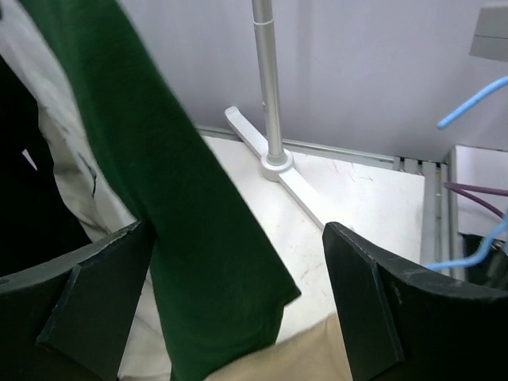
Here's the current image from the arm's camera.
Do we move right or left to line up with the hanging dark green sleeve at (199, 239)?
A: left B: right
A
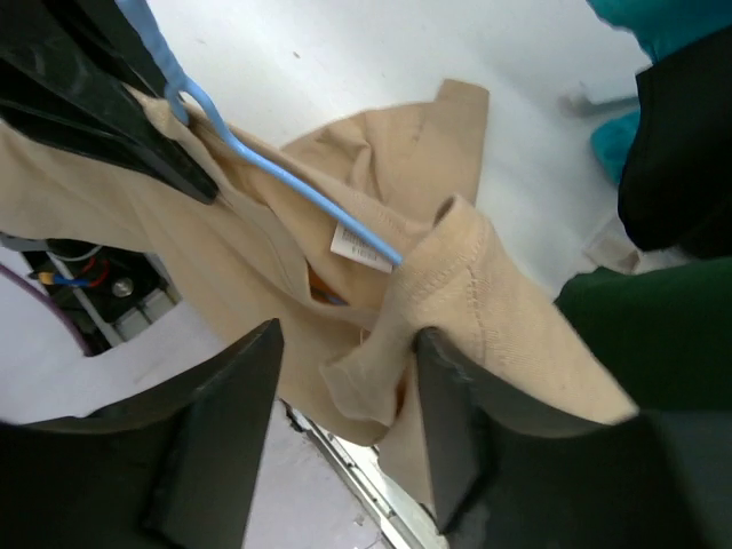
Do we move right or left to line up with the collar at (458, 276)?
A: right B: left
A
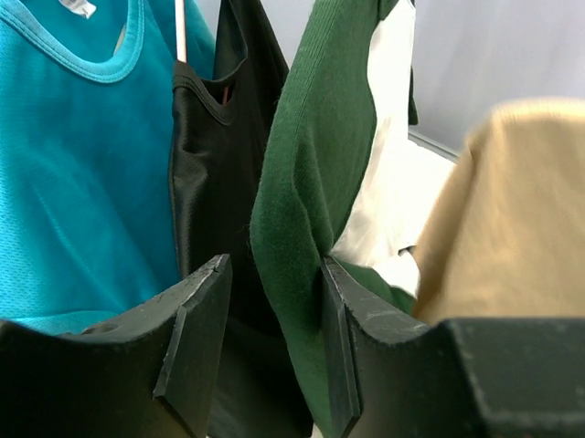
Do we move right or left to line up with the t-shirt at (512, 220)?
A: right B: left
A
